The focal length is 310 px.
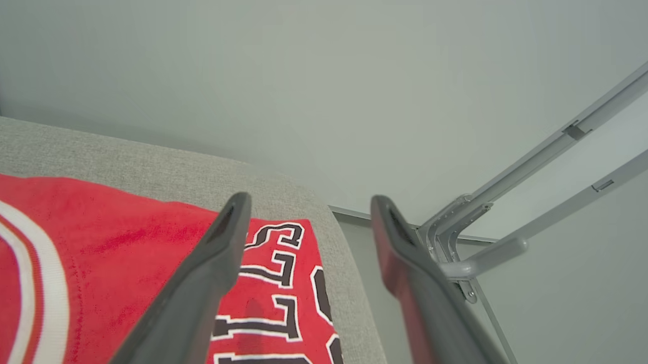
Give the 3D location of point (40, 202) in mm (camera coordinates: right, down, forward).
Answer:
(-147, 11, 149)

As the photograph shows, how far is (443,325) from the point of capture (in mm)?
63

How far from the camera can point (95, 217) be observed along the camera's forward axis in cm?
15.9

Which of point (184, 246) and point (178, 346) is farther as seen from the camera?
point (184, 246)

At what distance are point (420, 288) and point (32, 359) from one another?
14.8 cm

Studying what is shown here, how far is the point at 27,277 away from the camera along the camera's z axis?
124mm

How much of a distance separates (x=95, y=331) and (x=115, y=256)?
1.53 inches

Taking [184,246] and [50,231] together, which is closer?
[50,231]

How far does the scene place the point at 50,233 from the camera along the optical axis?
0.462 ft

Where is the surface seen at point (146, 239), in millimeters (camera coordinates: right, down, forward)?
(-101, 33, 169)

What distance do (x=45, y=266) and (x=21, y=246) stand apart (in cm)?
1.5

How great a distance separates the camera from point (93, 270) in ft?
0.467

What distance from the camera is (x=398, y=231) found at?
89mm

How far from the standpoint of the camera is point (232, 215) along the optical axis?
92 mm

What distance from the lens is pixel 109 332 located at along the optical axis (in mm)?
128

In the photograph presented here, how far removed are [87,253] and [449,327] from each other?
0.544 feet

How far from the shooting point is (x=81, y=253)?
0.144 meters

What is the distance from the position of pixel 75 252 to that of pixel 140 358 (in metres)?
0.126

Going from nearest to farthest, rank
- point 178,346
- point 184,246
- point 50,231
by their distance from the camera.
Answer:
point 178,346, point 50,231, point 184,246

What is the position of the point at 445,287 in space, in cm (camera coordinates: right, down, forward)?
(2.8, 2.5, 7.1)

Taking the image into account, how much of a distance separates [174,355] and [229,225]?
0.039 m

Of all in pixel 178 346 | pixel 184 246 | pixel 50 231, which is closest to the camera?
pixel 178 346
